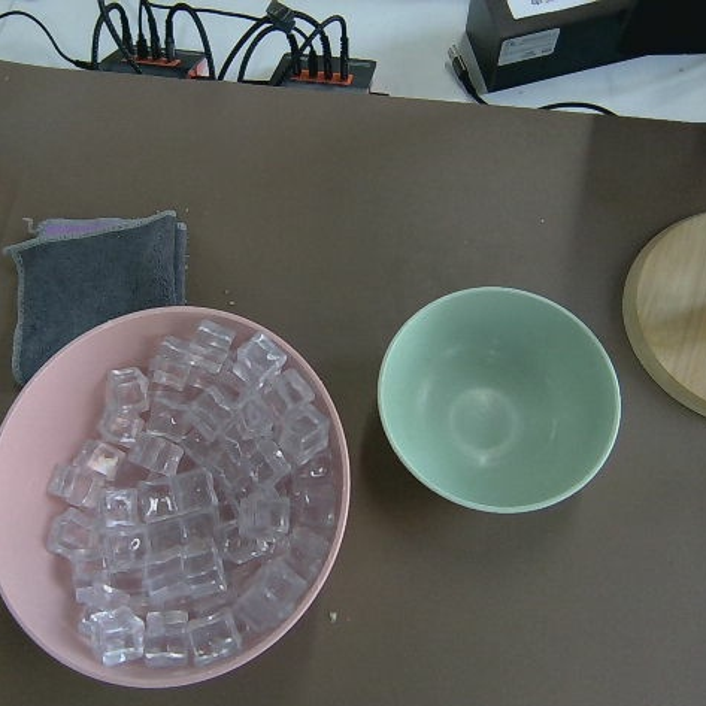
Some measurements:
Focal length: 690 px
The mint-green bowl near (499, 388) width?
0.134 m
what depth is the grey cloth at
0.512 m
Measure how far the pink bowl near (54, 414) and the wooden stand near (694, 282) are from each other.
0.414 m
